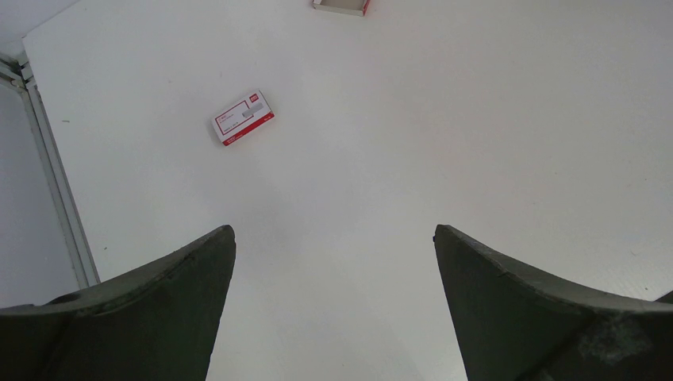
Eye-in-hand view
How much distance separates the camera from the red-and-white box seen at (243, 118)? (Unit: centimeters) 39.6 cm
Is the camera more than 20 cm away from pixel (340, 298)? Yes
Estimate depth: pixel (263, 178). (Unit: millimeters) 388 mm
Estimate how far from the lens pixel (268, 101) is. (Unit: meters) 0.411 m
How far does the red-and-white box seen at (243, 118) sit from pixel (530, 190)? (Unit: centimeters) 31.7 cm
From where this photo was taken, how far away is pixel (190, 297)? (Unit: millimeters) 104 mm
